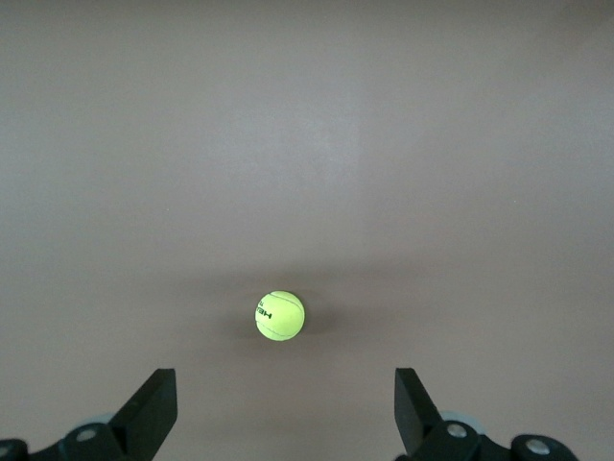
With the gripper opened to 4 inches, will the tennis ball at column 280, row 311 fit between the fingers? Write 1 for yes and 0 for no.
1
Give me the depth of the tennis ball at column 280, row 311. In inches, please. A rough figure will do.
19 inches.
